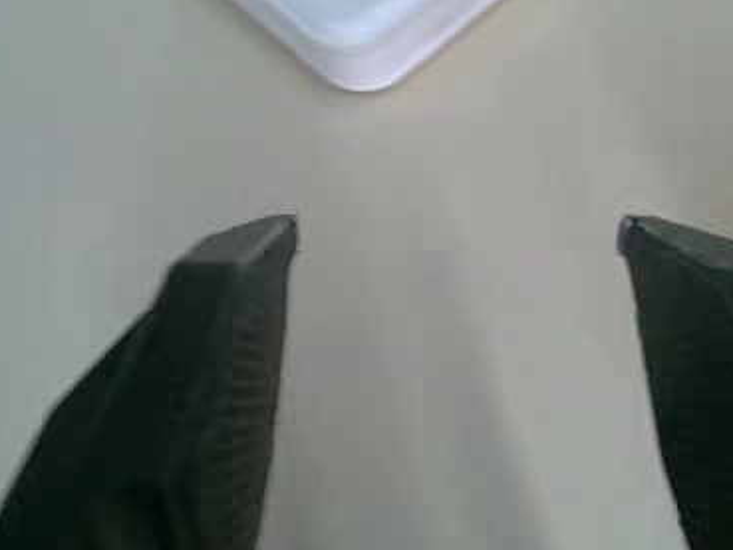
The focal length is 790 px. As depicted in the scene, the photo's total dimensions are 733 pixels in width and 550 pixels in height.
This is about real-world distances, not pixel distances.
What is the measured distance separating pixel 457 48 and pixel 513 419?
10.5cm

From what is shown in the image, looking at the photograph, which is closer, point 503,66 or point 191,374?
point 191,374

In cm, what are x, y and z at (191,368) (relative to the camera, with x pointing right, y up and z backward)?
(-1.4, -0.8, -6.5)

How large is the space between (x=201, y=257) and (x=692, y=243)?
0.05 metres

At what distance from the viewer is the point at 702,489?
0.07 m

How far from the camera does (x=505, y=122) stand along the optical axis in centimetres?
20.1

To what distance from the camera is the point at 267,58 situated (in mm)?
228

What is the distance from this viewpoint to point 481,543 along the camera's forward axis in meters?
0.16

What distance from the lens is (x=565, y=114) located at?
0.20 metres

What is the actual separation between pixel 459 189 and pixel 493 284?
28 mm

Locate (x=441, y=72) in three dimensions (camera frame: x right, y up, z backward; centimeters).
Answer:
(2.1, 5.6, -21.3)

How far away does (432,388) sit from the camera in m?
0.17

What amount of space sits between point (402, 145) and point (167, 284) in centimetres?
13.8

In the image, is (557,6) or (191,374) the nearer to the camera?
(191,374)

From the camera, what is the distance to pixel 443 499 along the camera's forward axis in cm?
16.4

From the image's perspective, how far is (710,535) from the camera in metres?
0.07

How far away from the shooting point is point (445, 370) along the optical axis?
0.18 m

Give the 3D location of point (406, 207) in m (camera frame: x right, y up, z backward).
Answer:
(0.010, 0.017, -0.198)

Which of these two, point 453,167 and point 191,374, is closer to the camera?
point 191,374

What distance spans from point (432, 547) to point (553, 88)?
0.386 ft

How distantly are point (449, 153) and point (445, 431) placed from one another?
73 millimetres
